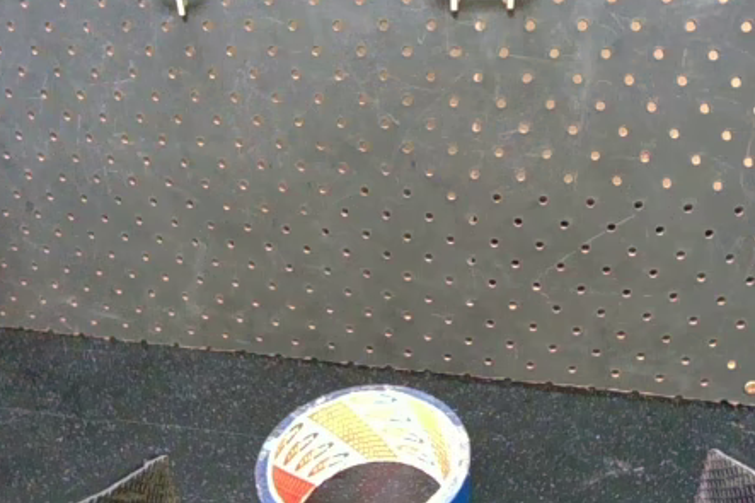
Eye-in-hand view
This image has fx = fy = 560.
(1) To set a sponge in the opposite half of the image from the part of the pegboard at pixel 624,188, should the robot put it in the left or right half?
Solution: left
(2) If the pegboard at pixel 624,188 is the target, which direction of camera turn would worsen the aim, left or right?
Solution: left
